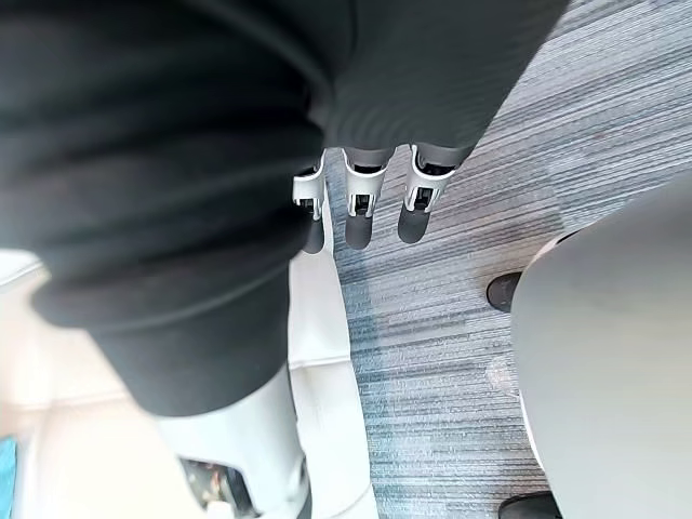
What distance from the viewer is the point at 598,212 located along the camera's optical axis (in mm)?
471

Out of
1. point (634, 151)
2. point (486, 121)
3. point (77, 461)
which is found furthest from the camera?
point (634, 151)

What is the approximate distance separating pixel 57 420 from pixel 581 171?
75.8 cm

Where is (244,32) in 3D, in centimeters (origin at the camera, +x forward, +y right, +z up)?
(4.8, -1.4, 3.6)

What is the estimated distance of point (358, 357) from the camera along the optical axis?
0.61 metres

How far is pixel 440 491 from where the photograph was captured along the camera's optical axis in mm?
539

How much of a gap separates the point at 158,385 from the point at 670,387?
0.417 ft

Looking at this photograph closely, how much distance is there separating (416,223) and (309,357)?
14.64 inches

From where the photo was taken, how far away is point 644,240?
0.10m

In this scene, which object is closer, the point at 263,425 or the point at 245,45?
the point at 245,45

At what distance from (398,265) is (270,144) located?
0.55 m

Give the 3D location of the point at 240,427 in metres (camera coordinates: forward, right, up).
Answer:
(0.071, -0.021, -0.033)

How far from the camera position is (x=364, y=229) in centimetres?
18.6

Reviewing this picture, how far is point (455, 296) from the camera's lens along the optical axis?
54.5cm

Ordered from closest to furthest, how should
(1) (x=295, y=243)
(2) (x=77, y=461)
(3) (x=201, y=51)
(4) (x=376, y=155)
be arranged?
(3) (x=201, y=51)
(1) (x=295, y=243)
(4) (x=376, y=155)
(2) (x=77, y=461)

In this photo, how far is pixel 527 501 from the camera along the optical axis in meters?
0.49

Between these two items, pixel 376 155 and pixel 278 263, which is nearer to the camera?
pixel 278 263

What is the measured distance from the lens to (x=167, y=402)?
6.4cm

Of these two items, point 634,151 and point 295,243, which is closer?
point 295,243

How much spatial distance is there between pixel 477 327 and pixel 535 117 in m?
0.34

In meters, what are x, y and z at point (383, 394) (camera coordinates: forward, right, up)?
(0.585, 0.081, -0.215)

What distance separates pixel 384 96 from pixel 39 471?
0.54 meters

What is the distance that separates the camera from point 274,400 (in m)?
0.08
